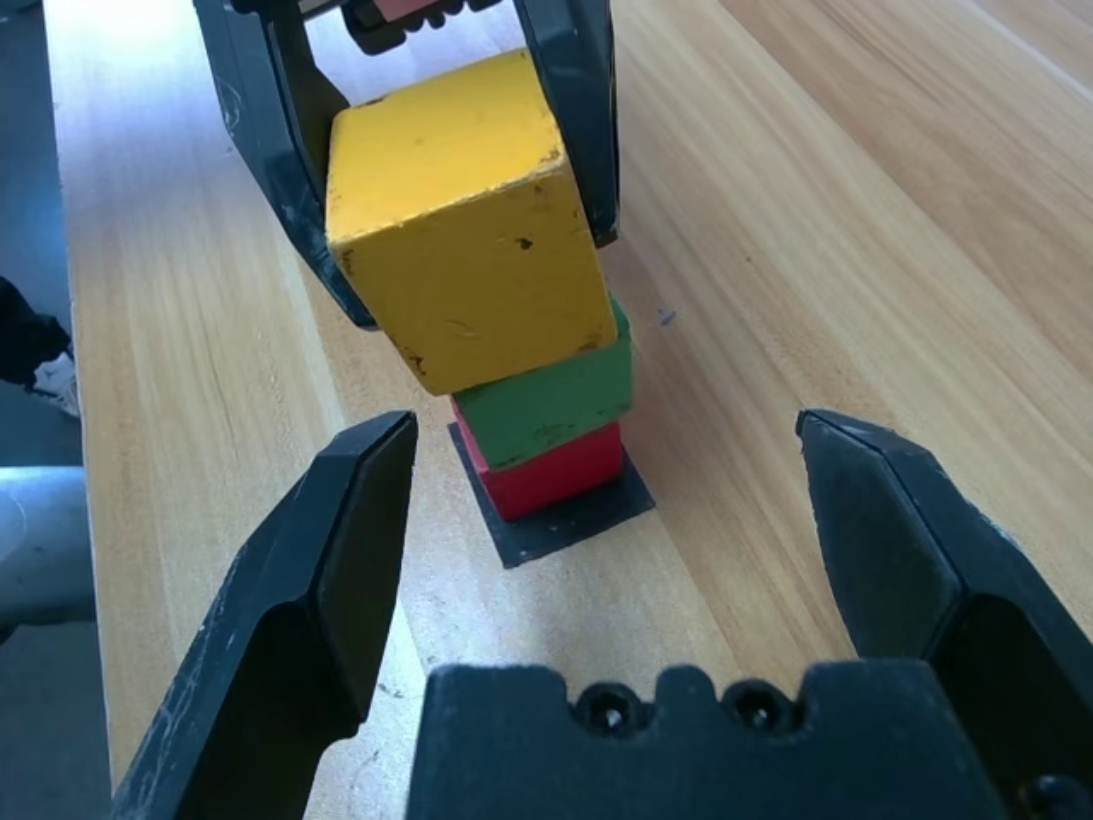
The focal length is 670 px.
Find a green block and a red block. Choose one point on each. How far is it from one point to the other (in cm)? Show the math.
Green block: at (525, 414), depth: about 15.9 cm
Red block: at (586, 462), depth: about 19.9 cm
Difference across the image: about 2.3 cm
Depth difference = 19.9 - 15.9 = 4.0 cm
Total distance = sqrt(difference across the image^2 + depth difference^2) = sqrt(2.3^2 + 4.0^2) = 4.6 cm
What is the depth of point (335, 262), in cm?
10.6
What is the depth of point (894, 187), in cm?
25.4
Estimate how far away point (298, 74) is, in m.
0.121
